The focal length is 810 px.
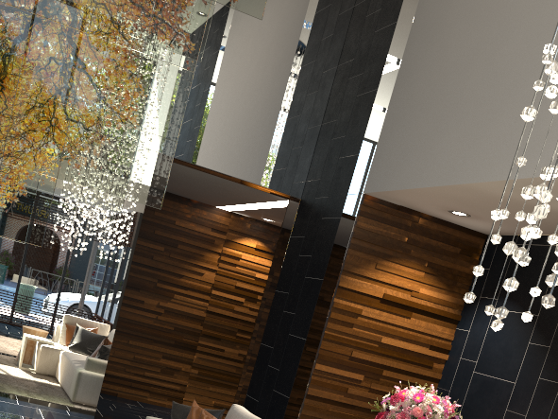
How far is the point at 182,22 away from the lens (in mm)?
7333

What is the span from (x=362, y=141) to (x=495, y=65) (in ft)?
5.83

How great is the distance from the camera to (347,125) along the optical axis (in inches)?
322

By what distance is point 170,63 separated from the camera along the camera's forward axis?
23.9ft

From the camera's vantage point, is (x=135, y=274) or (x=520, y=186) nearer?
(x=520, y=186)

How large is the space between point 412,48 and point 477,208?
4.93 ft

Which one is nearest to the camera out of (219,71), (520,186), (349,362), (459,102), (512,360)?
(520,186)

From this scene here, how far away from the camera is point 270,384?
7968 millimetres

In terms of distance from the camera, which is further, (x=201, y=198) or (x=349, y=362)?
(x=201, y=198)

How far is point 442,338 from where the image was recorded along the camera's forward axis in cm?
771

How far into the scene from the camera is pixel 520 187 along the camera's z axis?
18.7 feet

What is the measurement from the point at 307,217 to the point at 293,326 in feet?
3.70

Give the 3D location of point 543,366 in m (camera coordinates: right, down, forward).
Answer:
(2.08, 1.21, 6.54)

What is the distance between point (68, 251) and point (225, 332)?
4.04m

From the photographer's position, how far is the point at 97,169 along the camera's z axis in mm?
7037

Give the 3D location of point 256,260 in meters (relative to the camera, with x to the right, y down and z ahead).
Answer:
(-0.30, 0.68, 11.61)

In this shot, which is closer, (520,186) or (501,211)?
(501,211)

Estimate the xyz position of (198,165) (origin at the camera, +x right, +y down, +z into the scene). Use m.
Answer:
(-0.78, -0.41, 8.33)

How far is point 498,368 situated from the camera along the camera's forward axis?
23.0 ft

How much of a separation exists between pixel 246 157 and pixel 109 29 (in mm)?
1946

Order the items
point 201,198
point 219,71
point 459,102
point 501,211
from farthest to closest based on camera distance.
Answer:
1. point 201,198
2. point 219,71
3. point 459,102
4. point 501,211

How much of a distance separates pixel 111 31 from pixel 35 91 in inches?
30.7

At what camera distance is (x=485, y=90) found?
6.19m
